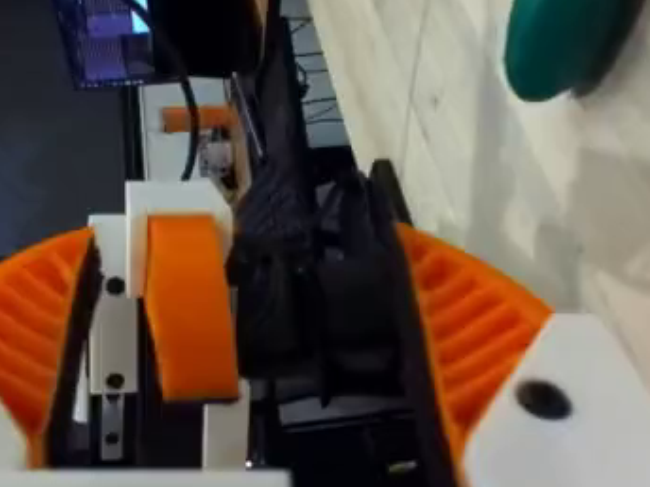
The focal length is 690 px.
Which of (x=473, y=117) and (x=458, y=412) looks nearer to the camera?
(x=458, y=412)

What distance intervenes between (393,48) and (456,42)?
9.5 cm

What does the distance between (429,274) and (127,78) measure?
6.508 feet

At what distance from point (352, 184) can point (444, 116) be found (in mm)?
208

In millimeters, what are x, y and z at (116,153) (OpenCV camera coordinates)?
(-760, -327, 2432)

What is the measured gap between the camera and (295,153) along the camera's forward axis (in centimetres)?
77.2

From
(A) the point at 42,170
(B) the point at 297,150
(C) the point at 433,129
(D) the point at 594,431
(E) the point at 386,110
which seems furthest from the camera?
(A) the point at 42,170

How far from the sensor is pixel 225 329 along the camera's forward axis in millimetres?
186

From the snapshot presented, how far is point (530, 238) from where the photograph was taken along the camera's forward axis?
1.080 feet

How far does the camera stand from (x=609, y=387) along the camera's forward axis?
0.413ft

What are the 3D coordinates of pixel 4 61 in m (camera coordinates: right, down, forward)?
(-1.252, -0.715, 2.539)

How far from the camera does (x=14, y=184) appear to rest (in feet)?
7.58

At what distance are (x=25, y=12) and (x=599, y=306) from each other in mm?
2893

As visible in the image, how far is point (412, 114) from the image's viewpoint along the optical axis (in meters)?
0.45

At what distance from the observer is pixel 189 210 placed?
0.22 metres

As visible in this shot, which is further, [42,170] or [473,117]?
[42,170]

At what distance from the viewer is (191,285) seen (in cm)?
18.8

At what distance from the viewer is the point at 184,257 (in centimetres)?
19.5

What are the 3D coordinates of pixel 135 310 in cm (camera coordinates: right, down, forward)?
(-7.4, 2.6, 26.2)

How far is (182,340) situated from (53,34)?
9.202ft

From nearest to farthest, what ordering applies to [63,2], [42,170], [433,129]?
[433,129]
[63,2]
[42,170]

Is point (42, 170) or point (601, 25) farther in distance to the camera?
point (42, 170)

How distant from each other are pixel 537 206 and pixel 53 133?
240.8 centimetres
